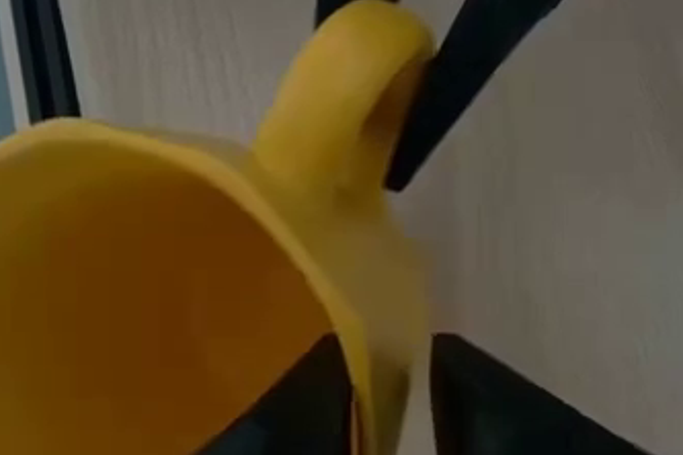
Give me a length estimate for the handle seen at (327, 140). 0.032 meters
